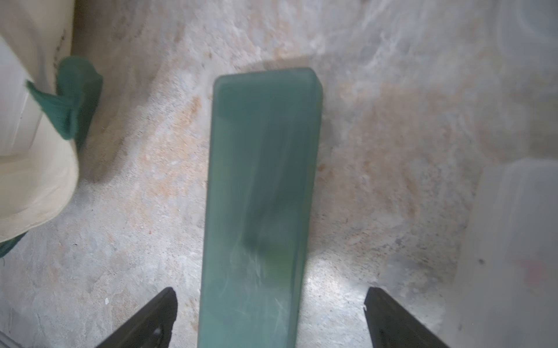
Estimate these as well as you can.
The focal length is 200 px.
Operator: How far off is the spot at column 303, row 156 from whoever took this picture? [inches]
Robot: Roughly 4.4 in
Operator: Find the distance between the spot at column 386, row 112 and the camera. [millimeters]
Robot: Roughly 112 mm
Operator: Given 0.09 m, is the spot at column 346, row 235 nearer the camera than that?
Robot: No
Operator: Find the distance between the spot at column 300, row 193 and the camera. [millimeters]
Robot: Roughly 112 mm
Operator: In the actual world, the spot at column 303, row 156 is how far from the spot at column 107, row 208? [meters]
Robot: Roughly 0.237 m
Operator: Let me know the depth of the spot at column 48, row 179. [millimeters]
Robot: Roughly 203 mm
